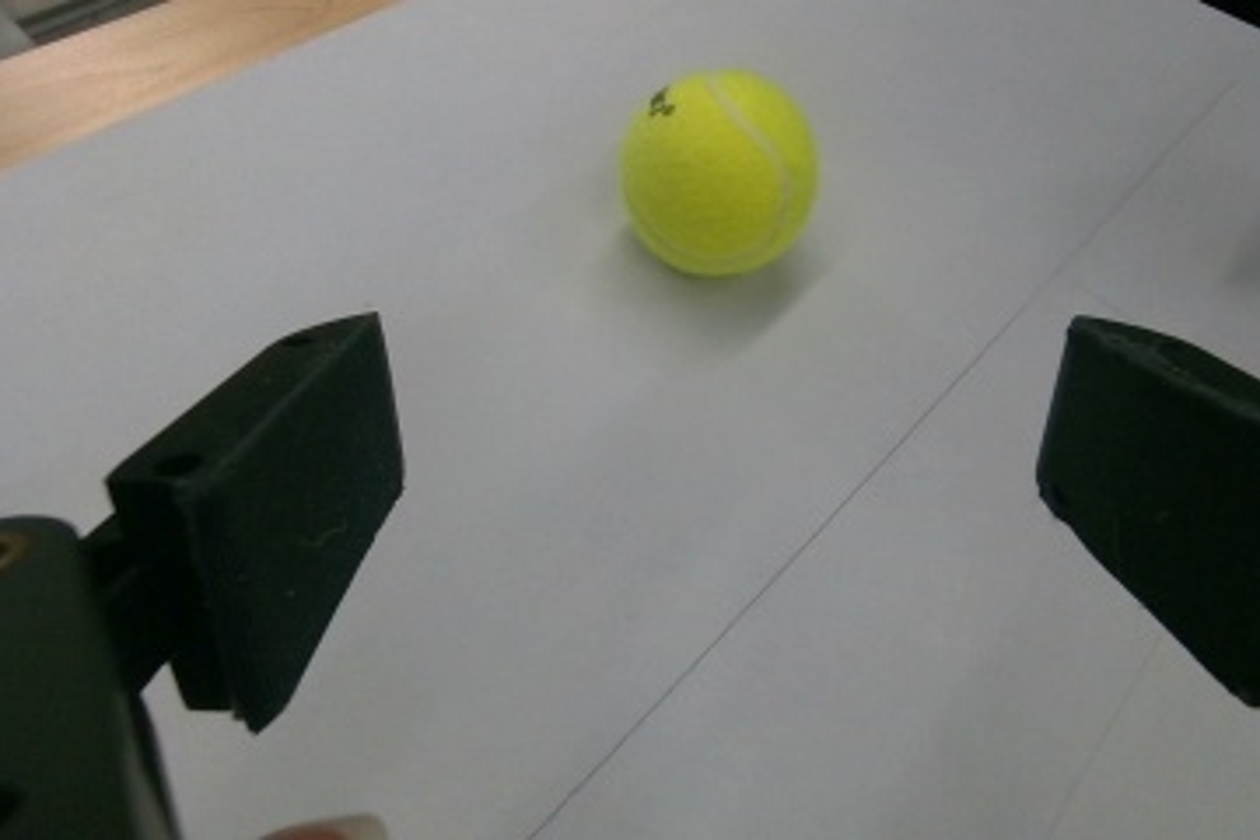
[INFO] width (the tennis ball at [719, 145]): 6.2 centimeters
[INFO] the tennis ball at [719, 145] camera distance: 22.5 centimeters
